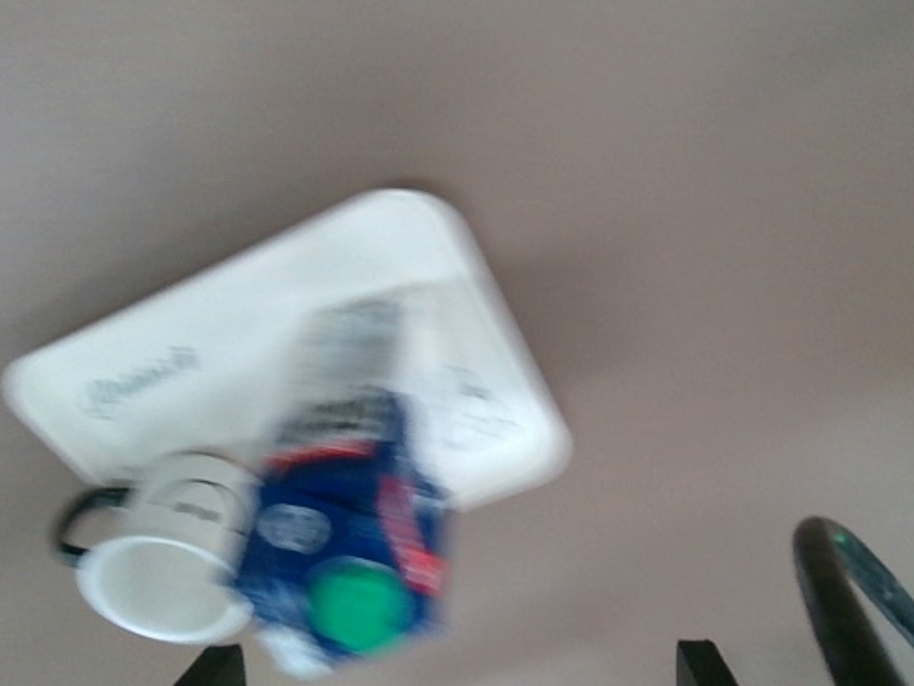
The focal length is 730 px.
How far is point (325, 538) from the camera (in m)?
0.28
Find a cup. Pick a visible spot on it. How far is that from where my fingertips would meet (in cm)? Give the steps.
Where the fingertips would meet: pixel (461, 653), depth ≈ 16.4 cm
Cup: pixel (155, 577), depth ≈ 47.2 cm
Ahead = object depth - fingertip depth = 47.2 - 16.4 = 30.8 cm
Right of the fingertips ≈ -22.0 cm
Down from the fingertips ≈ 6.4 cm
Distance = √(ahead² + right² + down²) = √(30.8² + (-22.0)² + 6.4²) = 38.4 cm
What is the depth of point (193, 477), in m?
0.47
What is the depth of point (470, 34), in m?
0.36
